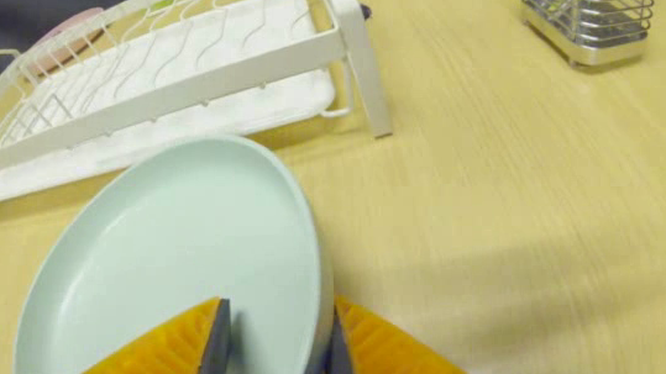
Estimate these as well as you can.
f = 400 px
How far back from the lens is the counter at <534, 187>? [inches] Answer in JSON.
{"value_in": 7.0}
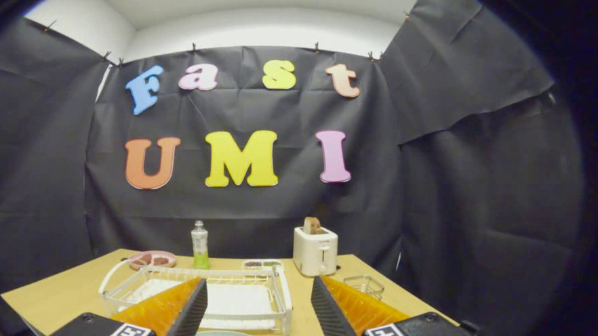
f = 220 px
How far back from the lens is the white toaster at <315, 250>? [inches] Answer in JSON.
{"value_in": 27.2}
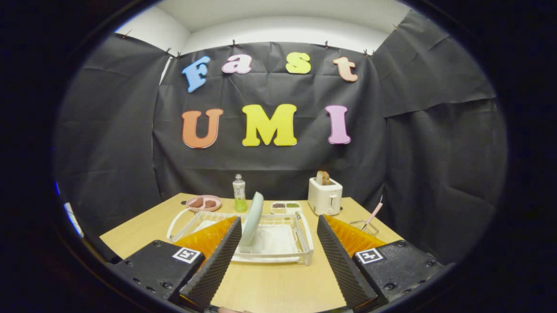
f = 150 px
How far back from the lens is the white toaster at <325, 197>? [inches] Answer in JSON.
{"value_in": 25.8}
